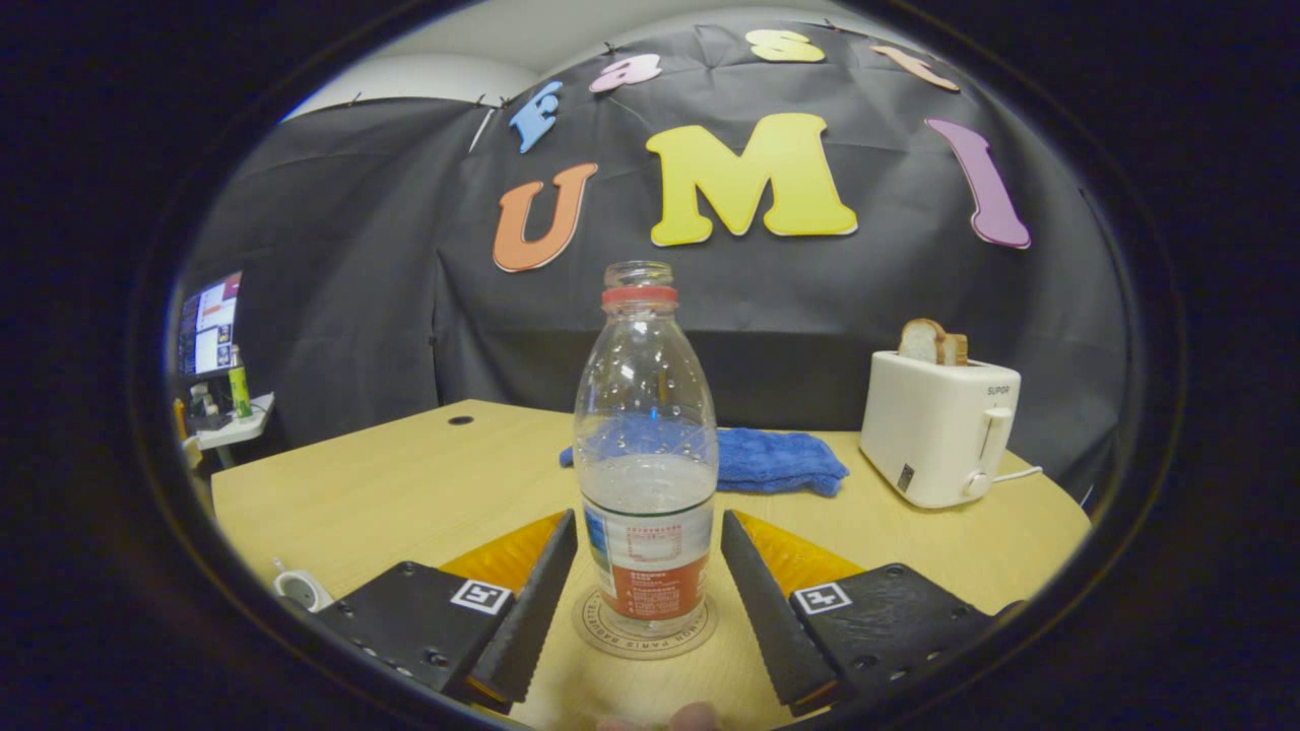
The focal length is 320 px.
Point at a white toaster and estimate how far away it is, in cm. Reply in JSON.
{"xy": [918, 424], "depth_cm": 23.5}
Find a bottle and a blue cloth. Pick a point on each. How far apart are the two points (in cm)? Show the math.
Bottle: at (643, 409), depth ≈ 10.7 cm
Blue cloth: at (769, 463), depth ≈ 33.9 cm
Difference across the image ≈ 16.9 cm
Depth difference = 33.9 − 10.7 = 23.2 cm
Distance = √(difference across the image² + depth difference²) = √(16.9² + 23.2²) = 28.7 cm
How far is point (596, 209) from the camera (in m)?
0.56
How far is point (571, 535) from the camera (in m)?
0.13
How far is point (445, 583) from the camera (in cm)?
6.0
